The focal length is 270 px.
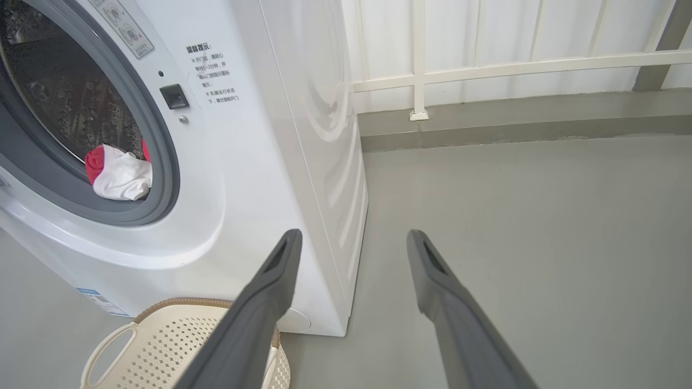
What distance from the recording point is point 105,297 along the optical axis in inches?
22.53

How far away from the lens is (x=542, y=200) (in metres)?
0.745

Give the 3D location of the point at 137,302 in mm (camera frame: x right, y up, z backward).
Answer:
(-443, -181, -554)

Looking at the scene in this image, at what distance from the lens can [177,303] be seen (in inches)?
19.30

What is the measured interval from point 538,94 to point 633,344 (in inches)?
42.99

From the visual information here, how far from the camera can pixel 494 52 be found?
1001mm

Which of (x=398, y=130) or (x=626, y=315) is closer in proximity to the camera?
(x=626, y=315)

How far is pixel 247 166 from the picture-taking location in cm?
27.6

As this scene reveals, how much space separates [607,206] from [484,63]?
692mm

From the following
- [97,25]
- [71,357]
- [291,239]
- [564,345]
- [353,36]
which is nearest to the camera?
[291,239]

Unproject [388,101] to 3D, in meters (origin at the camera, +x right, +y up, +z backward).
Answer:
(0.201, 0.541, -1.237)

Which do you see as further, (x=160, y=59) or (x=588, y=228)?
(x=588, y=228)

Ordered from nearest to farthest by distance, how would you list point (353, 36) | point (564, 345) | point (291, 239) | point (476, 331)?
point (476, 331), point (291, 239), point (564, 345), point (353, 36)

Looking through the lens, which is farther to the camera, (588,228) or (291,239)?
(588,228)

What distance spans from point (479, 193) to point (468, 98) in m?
0.629

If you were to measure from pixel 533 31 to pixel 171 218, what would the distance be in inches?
50.54

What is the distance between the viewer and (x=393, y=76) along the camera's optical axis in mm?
1105

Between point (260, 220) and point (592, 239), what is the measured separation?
0.755 metres

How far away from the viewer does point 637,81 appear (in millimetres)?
1031

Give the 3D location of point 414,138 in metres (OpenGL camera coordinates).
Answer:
(0.283, 0.320, -1.076)

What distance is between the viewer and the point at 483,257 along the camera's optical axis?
633 millimetres

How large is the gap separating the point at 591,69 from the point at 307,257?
4.678ft

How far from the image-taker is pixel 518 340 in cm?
47.5
